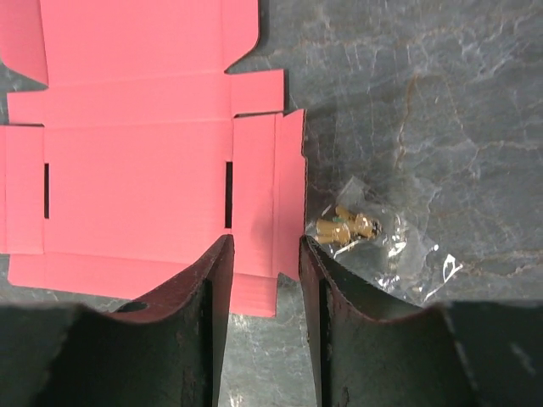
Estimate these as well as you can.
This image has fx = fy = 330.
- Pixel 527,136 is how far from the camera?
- 14.1 cm
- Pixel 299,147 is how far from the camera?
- 15.9 cm
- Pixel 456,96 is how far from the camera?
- 14.6 cm
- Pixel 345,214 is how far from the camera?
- 15.8 cm
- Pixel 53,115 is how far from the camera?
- 19.8 cm
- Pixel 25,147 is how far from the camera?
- 20.6 cm
